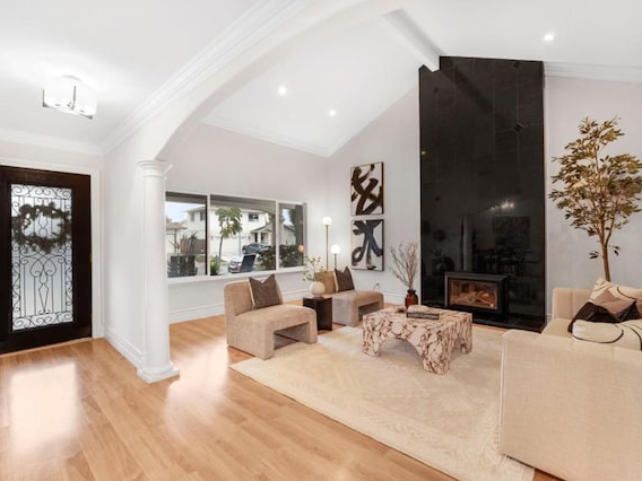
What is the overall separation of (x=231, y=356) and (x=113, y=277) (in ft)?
5.96

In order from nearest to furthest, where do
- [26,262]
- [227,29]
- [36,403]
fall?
1. [227,29]
2. [36,403]
3. [26,262]

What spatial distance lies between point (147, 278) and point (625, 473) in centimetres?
352

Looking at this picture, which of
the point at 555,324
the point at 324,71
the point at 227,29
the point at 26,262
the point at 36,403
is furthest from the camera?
the point at 324,71

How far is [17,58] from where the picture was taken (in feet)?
7.74

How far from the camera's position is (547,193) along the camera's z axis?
4746mm

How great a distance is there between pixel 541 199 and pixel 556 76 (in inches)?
71.1

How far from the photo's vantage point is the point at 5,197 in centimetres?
370

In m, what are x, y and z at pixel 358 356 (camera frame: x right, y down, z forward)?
(0.40, 1.24, 3.55)

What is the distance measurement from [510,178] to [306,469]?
469 centimetres

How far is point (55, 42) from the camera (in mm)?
2213

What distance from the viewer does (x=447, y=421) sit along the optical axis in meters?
2.32

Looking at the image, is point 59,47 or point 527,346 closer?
point 527,346

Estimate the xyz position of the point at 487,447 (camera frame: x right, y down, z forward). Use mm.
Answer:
(1018, 1269, 2044)

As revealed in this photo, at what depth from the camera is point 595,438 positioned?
5.47 ft

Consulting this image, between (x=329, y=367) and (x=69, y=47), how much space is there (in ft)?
11.0

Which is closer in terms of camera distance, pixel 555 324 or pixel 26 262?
pixel 555 324

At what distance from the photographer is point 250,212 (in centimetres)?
598

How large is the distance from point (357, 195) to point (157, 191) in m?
4.46

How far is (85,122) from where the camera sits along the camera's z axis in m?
3.57

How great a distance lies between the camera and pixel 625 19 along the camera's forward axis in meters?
3.30

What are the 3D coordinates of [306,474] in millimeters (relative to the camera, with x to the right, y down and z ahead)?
(-80, 1304, 1836)

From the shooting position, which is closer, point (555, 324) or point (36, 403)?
point (36, 403)
